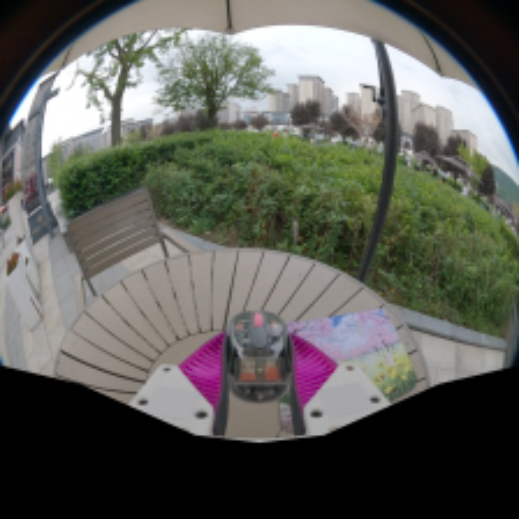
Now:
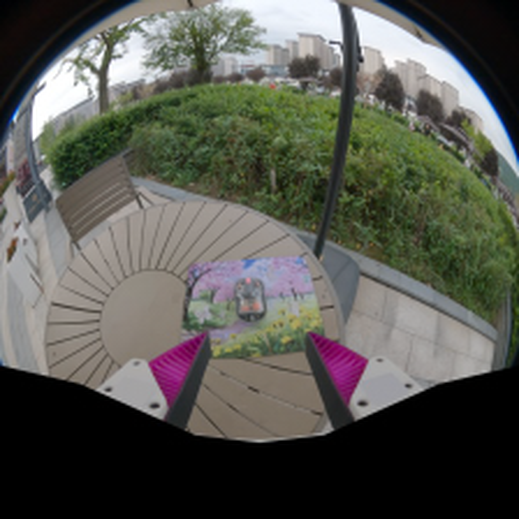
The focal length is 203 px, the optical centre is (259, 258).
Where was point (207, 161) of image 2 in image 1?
[224, 209]
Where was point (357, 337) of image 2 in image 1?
hidden
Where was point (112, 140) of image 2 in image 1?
[124, 176]
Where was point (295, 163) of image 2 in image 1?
[319, 214]
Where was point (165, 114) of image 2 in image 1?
[180, 156]
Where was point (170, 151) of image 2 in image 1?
[186, 196]
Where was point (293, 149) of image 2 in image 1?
[316, 199]
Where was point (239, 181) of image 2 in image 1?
[260, 232]
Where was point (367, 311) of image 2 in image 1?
hidden
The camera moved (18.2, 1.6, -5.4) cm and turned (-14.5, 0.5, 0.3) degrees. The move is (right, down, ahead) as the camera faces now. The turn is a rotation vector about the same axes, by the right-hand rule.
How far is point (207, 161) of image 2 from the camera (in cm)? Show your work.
Same point in image 1: (224, 209)
Lens distortion: too large to triangulate
Depth by eye ≈ 202.8 cm
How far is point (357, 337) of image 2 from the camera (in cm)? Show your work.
Same point in image 1: hidden, so can't triangulate
Depth by eye ≈ 113.4 cm
